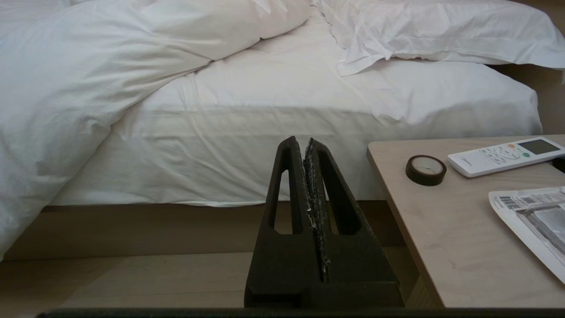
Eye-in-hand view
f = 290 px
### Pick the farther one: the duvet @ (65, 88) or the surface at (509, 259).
The duvet @ (65, 88).

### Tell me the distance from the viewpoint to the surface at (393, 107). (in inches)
It's about 20.5 in away.

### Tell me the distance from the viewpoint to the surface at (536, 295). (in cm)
The camera is 27.7 cm from the surface at (536, 295).

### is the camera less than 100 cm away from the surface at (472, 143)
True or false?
true

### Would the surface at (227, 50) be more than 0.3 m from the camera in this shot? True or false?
true

